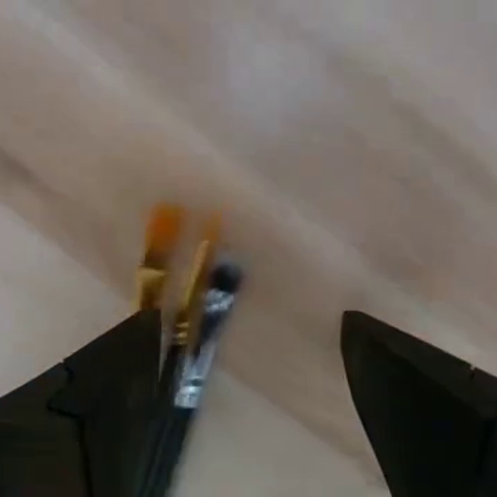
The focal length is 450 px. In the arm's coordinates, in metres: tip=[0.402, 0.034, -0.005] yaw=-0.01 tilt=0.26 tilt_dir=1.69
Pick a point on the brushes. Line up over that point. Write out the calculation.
Brushes: pixel (189, 325)
Where the gripper would land: (252, 318)
Offset right in the picture ≈ -0.017 m
Offset up in the picture ≈ -0.002 m
Picture right, in the arm's axes = (cos(yaw), sin(yaw)) = (cos(-0.01), sin(-0.01)) = (1.000, -0.010)
Picture up, in the arm's axes = (-sin(yaw), cos(yaw)) = (0.010, 1.000)
Move = offset right · picture right + offset up · picture up = -0.017 · (1.000, -0.010) + (-0.002) · (0.010, 1.000) = (-0.017, -0.002) m
Target = tip + move = (0.402, 0.034) + (-0.017, -0.002) = (0.385, 0.032) m
Distance to move = √((-0.017)² + (-0.002)²) = 0.017 m
Already lined up (within 0.02 m)? 0.017 < 0.02, so yes
